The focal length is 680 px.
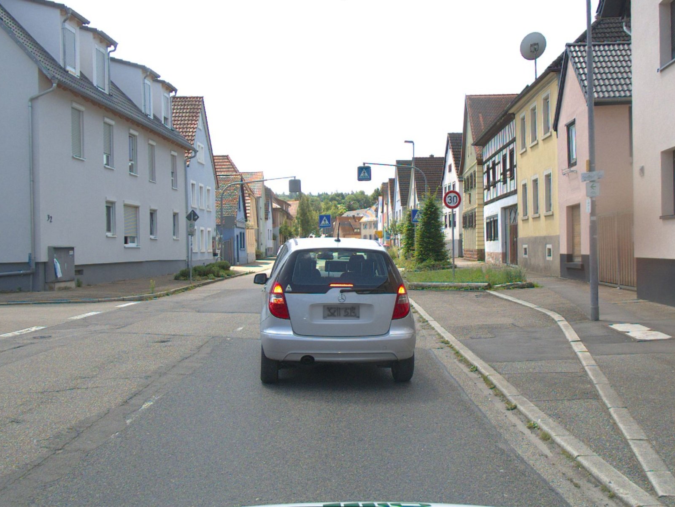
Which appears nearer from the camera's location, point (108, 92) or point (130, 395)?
point (130, 395)

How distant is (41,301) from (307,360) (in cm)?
1380

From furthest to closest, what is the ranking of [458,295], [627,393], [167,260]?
[167,260] > [458,295] > [627,393]

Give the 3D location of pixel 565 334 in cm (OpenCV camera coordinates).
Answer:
(363, 122, 1083)

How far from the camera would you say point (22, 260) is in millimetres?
21699

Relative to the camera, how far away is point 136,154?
30039 millimetres

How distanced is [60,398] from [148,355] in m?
2.70

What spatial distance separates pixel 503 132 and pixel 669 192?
866 inches

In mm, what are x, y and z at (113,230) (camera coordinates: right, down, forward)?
(-8999, -878, 27429)

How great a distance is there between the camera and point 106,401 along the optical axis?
6682mm

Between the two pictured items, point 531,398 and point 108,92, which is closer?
point 531,398

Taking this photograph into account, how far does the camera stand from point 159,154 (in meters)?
33.2

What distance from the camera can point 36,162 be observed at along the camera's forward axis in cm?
2161

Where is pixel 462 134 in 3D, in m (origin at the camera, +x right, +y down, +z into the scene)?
(9.43, -8.52, 51.28)

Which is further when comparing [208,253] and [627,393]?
[208,253]

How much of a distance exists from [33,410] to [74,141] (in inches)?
775

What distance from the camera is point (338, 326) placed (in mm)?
7303

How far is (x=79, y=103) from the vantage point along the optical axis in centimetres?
2438

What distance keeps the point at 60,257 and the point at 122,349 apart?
13.8 m

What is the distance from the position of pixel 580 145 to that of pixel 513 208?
12870 millimetres

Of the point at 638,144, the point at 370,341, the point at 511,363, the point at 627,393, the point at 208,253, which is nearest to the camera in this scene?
the point at 627,393

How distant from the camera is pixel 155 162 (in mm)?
32631

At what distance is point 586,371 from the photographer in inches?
312
